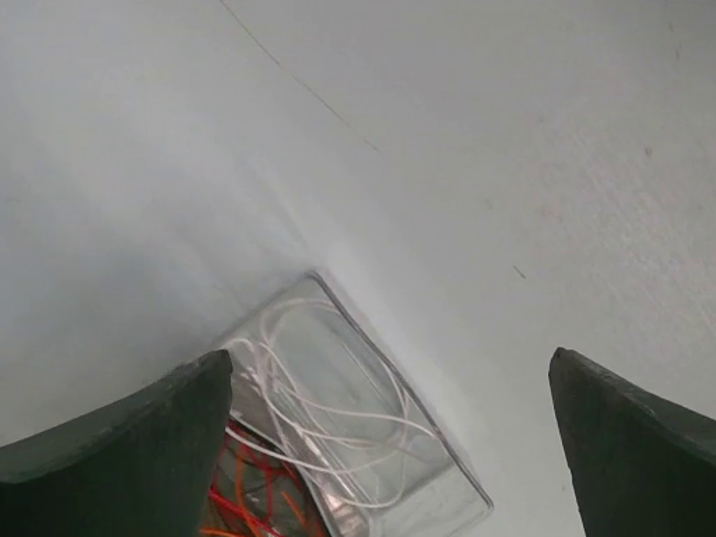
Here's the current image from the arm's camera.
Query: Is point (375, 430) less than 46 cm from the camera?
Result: Yep.
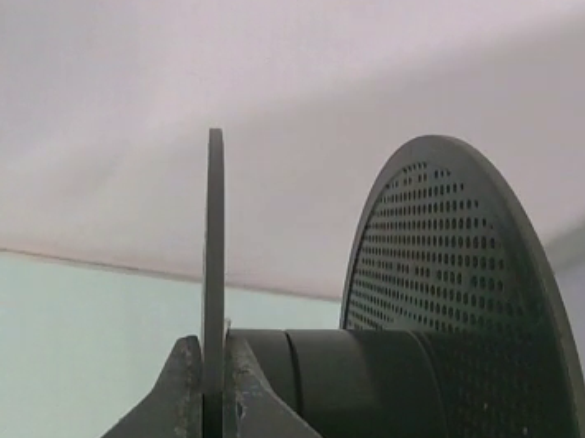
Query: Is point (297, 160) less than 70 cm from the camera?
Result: Yep.
